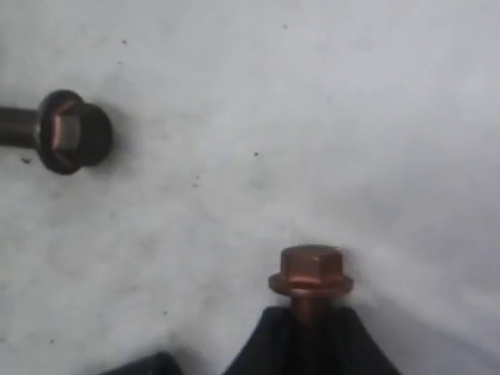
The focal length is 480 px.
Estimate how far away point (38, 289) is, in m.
0.13
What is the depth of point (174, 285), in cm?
13.0
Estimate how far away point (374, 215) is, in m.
0.13
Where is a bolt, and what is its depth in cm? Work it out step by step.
Location: (70, 130)
Edges: (45, 99), (67, 173)
Size in pixels = √((67 − 45)² + (173 − 99)²) = 77 px
Real size ≈ 1.8 cm
Distance = focal length × real size / size in pixels = 480 × 1.8 / 77 = 11.2 cm
